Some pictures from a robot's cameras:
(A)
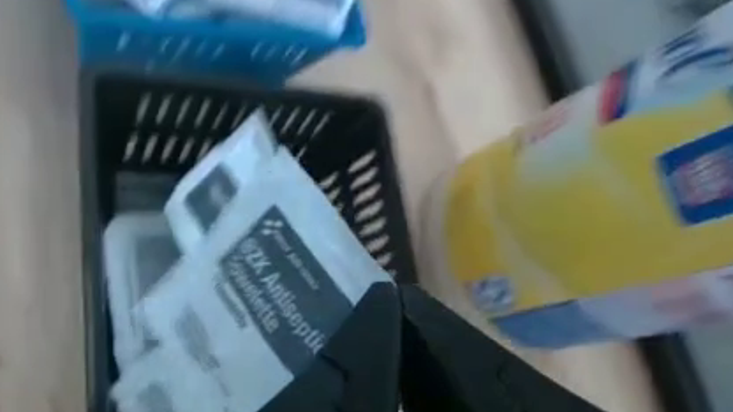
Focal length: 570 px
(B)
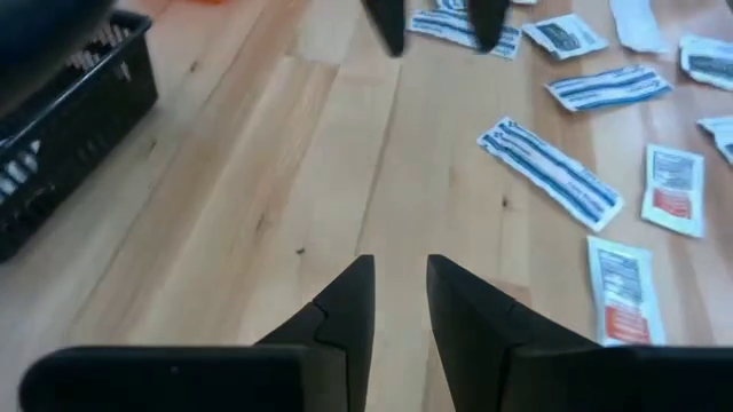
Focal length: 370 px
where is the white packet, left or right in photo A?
Left.
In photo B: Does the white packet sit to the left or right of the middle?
Right.
